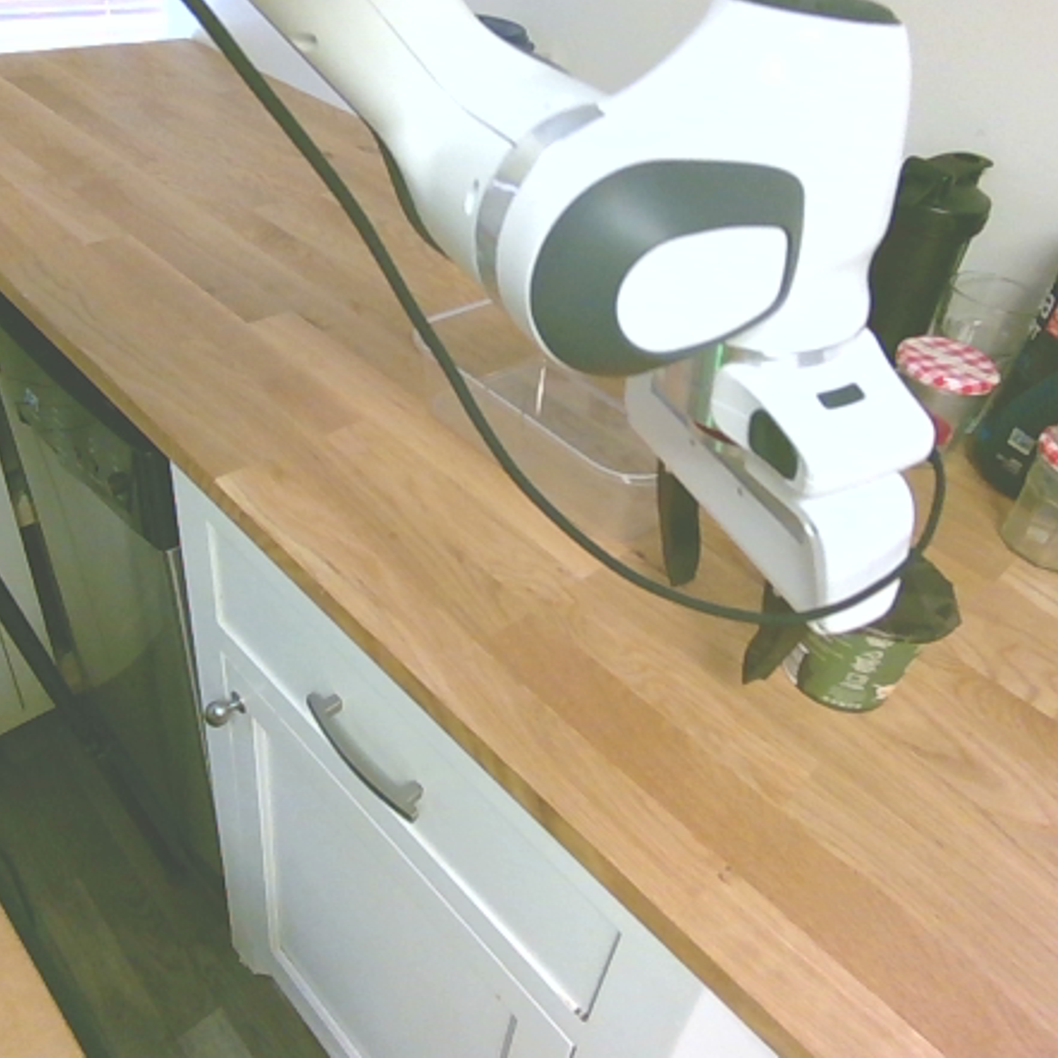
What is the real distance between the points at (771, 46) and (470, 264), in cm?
13.8
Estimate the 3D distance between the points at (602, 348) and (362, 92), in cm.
14.4
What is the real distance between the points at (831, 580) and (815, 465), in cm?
5.8
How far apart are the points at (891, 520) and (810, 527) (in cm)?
3.4
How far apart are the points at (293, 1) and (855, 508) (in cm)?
29.8
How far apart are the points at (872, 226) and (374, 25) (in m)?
0.208
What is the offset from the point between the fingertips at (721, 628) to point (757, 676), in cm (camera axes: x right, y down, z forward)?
0.8, 1.9, -4.9
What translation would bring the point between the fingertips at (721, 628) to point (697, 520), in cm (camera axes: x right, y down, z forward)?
-1.6, -6.6, -0.4
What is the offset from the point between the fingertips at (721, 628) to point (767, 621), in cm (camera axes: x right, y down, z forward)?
0.4, -1.6, -7.7
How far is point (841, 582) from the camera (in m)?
0.407
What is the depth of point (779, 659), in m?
0.514
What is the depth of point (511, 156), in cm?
35.9
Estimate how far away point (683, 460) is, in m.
0.518
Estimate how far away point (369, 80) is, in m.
0.366
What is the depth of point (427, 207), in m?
0.408
